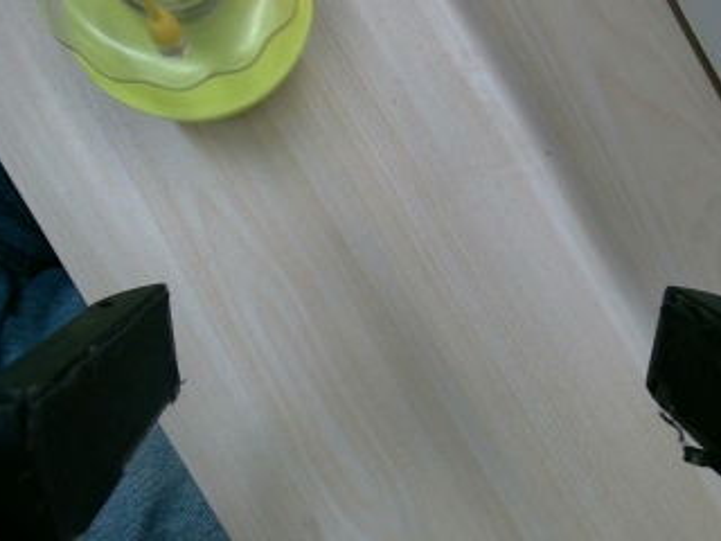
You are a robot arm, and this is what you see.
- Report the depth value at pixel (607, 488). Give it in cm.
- about 21.1 centimeters
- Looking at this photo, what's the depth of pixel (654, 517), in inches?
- about 8.3 inches
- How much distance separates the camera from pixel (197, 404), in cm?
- about 20.8 centimeters
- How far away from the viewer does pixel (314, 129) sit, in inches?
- about 8.2 inches
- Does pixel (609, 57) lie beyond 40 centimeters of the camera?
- no
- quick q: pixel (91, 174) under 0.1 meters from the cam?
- no
